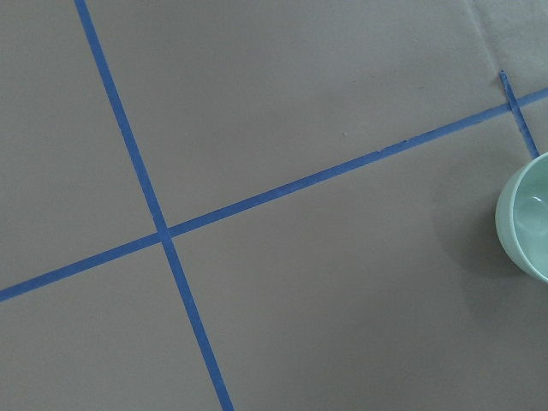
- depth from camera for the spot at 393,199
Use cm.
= 41.6
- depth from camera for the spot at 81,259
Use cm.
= 37.7
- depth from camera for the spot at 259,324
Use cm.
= 38.9
